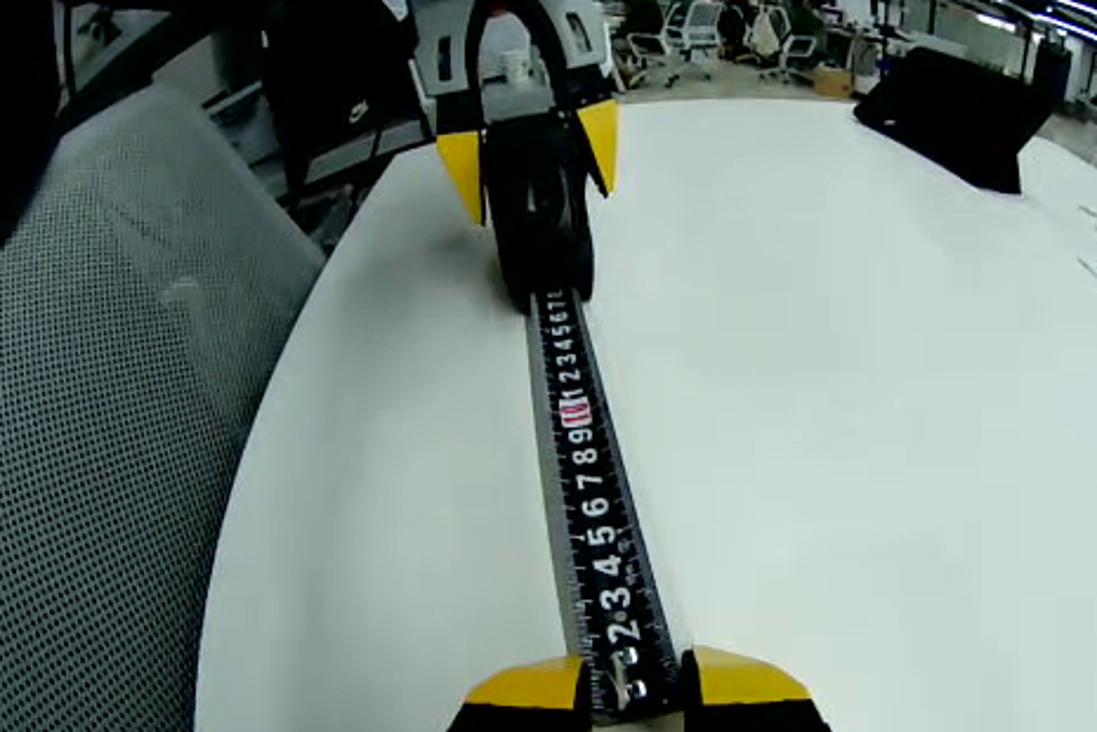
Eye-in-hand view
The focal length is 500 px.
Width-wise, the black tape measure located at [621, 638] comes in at 2.4 cm.
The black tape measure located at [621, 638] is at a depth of 12.1 cm.
